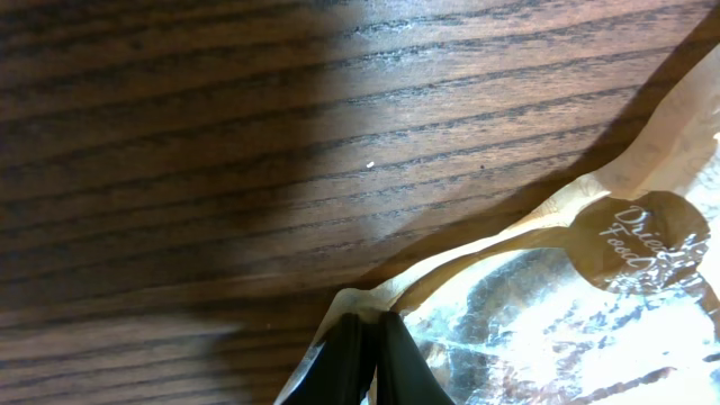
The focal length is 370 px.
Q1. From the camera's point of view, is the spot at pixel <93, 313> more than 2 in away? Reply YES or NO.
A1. YES

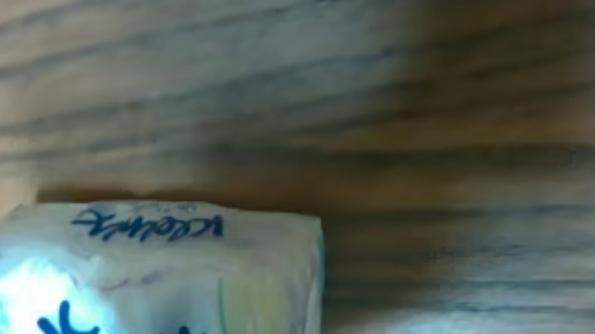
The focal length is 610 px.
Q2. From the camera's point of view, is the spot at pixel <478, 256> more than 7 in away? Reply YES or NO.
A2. NO

